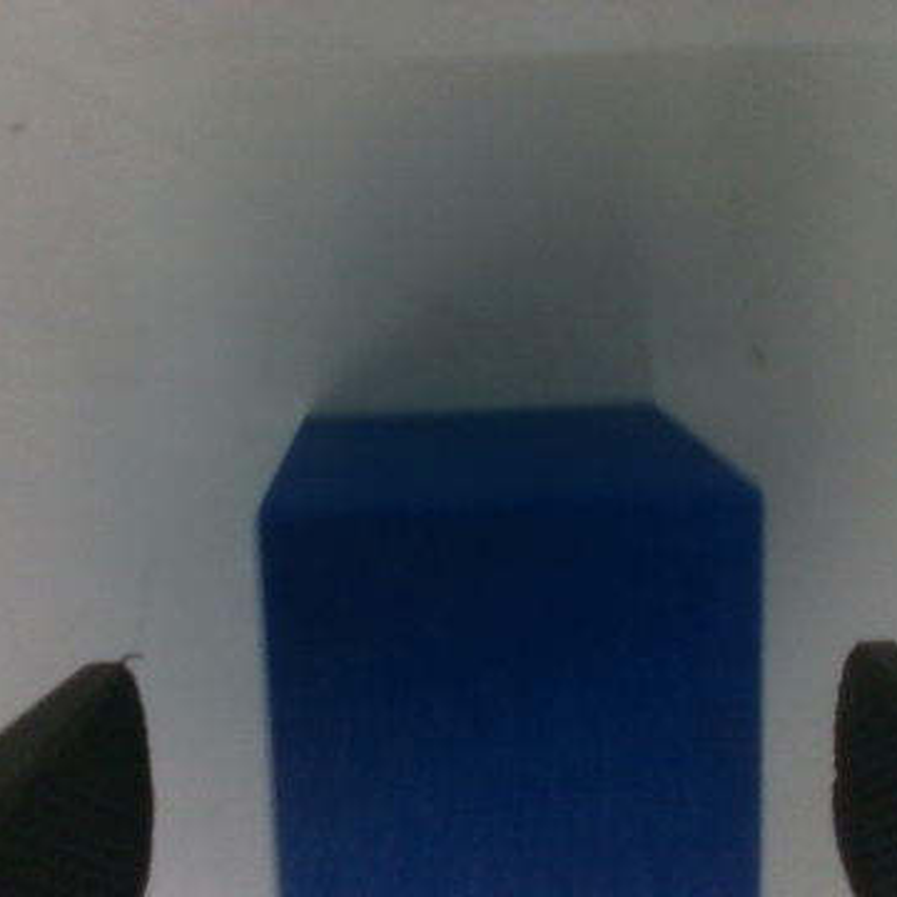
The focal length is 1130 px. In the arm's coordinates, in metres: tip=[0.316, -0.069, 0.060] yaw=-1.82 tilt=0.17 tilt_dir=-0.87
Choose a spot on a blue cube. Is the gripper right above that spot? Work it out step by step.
Blue cube: pixel (512, 651)
Going straight down, the gripper lands at: (490, 743)
Offset right in the image ~ 0.002 m
Offset up in the image ~ 0.011 m
Image right, in the arm's axes = (cos(yaw), sin(yaw)) = (cos(-1.82), sin(-1.82)) = (-0.247, -0.969)
Image up, in the arm's axes = (-sin(yaw), cos(yaw)) = (0.969, -0.247)
Move = offset right * image right + offset up * image up = 0.002 * (-0.247, -0.969) + 0.011 * (0.969, -0.247) = (0.010, -0.005) m
Target = tip + move = (0.316, -0.069) + (0.010, -0.005) = (0.326, -0.074) m
Distance to move = sqrt(0.010**2 + (-0.005)**2) = 0.011 m
Lined up (within 0.02 m)? 0.011 < 0.02, so yes
